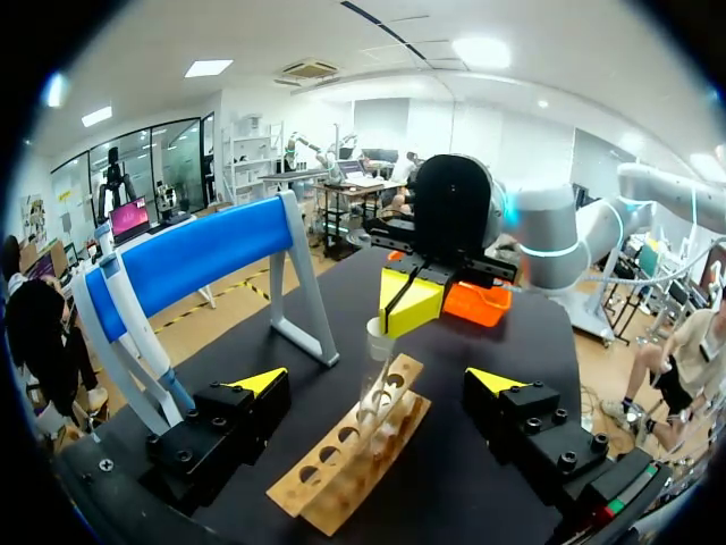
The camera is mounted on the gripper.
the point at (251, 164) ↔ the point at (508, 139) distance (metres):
5.08
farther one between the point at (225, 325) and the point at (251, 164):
point at (251, 164)
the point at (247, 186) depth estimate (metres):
3.73
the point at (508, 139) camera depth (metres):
3.66
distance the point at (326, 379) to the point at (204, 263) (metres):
0.26
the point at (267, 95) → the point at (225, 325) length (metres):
4.61
